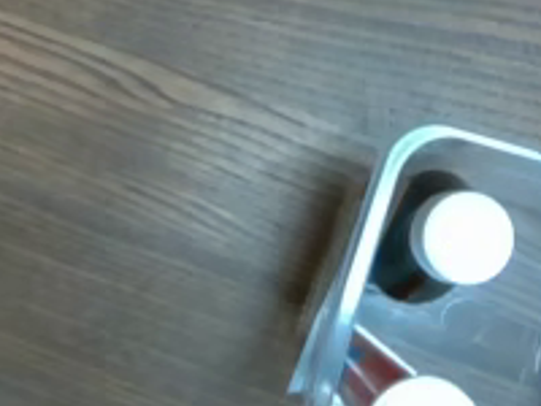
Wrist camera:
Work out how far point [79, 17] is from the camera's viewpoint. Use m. The camera is 0.388 m from point [79, 17].
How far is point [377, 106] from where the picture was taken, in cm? 40.2 cm or so.
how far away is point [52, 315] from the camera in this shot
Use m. 0.384 m.
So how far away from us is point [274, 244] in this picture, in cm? Roughly 39.6 cm from the viewpoint.
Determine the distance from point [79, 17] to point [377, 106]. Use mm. Around 140 mm.
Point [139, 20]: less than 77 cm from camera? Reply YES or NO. YES
